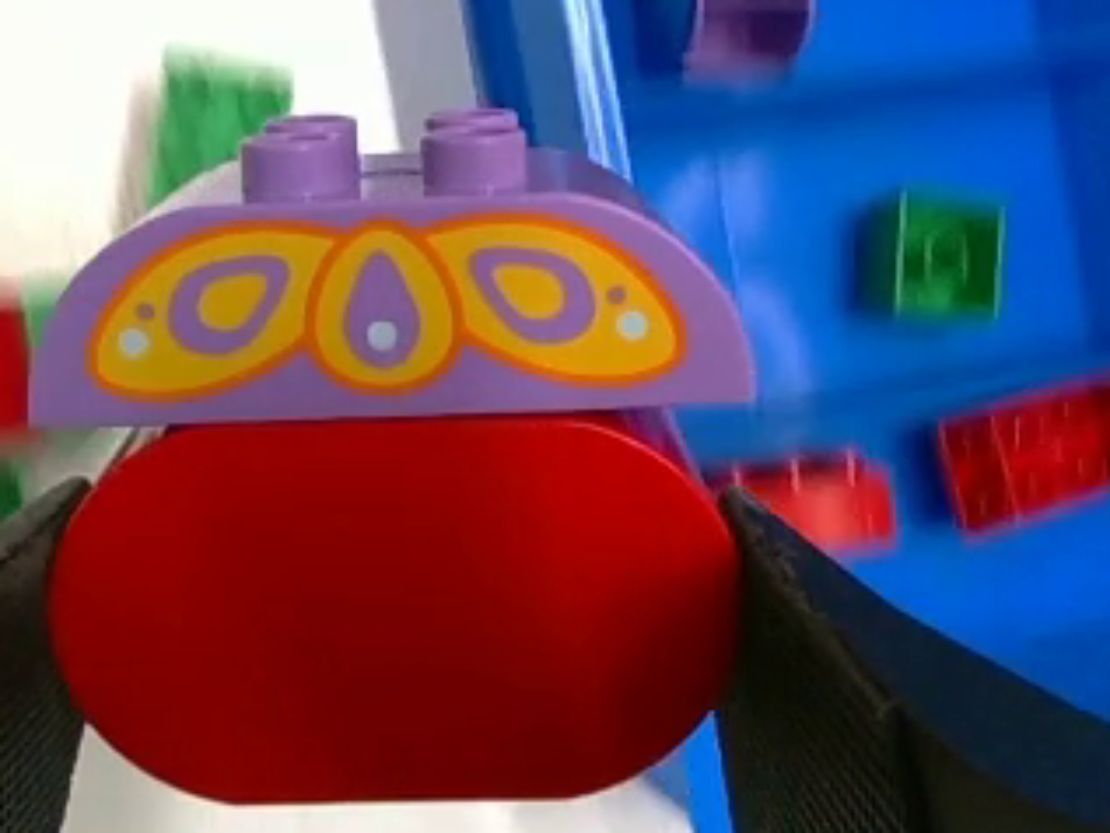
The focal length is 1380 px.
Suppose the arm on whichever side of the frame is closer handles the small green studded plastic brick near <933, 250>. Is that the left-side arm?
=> No
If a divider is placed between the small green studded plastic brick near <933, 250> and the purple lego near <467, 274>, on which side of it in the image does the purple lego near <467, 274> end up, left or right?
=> Left
